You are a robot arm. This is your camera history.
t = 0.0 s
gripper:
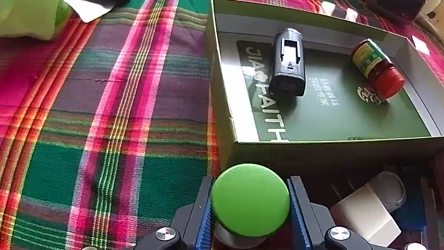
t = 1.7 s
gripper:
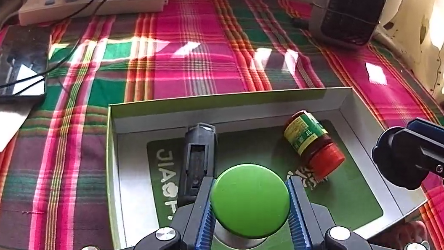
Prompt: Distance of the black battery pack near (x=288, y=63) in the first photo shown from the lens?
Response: 19.1 centimetres

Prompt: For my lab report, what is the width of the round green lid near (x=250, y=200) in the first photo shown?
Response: 3.3 centimetres

